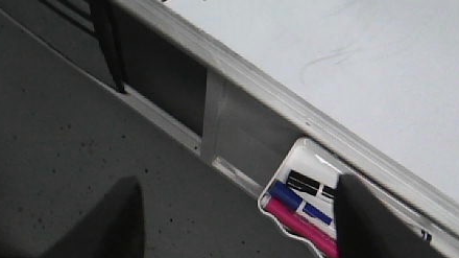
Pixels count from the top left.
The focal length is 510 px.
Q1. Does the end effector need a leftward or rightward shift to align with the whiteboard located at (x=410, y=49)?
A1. From what I can see, right.

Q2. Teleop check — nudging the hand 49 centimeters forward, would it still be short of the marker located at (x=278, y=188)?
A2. No

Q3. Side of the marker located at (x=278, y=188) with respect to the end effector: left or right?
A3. Right, I think.

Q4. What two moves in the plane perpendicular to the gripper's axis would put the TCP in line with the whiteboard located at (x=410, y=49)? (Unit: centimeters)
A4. It's 10.8 centimeters right and 2.9 centimeters down.

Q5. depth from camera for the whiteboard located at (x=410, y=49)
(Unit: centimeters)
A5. It's about 32.2 centimeters away.

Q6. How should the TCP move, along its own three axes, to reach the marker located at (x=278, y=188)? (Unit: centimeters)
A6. It's 3.8 centimeters right, 20.3 centimeters down and 31.7 centimeters forward in the gripper's frame.

